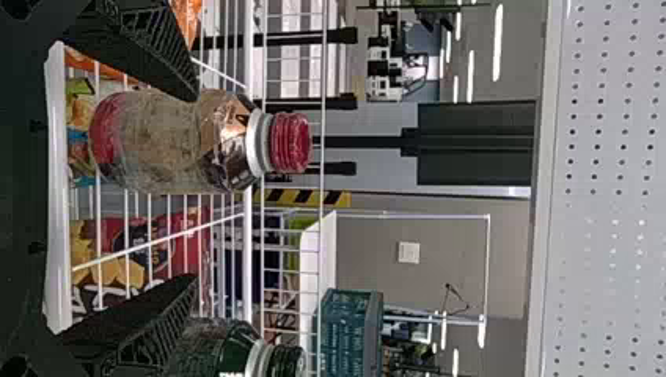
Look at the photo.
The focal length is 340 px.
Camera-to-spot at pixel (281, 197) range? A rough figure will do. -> Approximately 2.2 m
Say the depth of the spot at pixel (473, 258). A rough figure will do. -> Approximately 2.0 m
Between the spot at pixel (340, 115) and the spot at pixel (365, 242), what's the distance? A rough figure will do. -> Approximately 0.8 m
